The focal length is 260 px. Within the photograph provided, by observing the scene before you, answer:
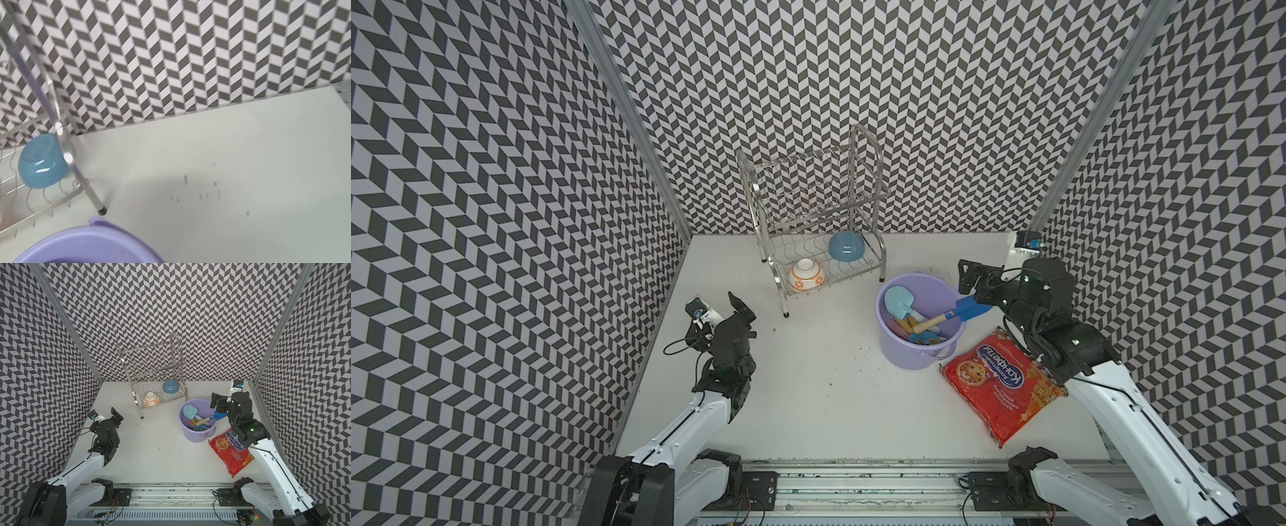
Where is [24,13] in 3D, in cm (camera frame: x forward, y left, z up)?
(42.5, 26.8, 19.7)

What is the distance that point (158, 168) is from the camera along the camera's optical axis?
1.679ft

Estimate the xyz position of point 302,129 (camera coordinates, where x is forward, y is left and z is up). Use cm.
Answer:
(53.3, -22.4, 0.3)

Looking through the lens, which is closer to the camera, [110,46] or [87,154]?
[110,46]

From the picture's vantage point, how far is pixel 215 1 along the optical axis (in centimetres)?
46.5

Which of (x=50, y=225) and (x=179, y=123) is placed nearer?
(x=50, y=225)

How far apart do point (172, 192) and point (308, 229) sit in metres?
0.20

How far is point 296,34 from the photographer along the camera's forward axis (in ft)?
1.72

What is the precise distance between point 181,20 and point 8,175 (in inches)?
19.06

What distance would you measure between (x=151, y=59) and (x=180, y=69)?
63 millimetres

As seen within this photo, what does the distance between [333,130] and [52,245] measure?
1.618ft

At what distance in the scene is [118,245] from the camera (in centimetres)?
25.2

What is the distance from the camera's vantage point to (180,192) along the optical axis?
0.48 meters

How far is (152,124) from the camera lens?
589 mm

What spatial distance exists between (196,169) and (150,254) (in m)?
0.27

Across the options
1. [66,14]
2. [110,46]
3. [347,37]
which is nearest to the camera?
[66,14]

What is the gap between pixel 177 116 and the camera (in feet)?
1.95

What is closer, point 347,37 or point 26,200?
point 26,200

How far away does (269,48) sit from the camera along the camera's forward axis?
1.765 ft

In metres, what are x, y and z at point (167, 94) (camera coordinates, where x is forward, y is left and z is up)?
(0.581, 0.021, 0.076)

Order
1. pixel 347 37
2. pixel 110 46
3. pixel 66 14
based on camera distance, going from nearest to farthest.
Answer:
pixel 66 14 → pixel 110 46 → pixel 347 37

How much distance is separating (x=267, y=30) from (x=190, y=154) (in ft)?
0.82

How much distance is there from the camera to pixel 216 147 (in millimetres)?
529
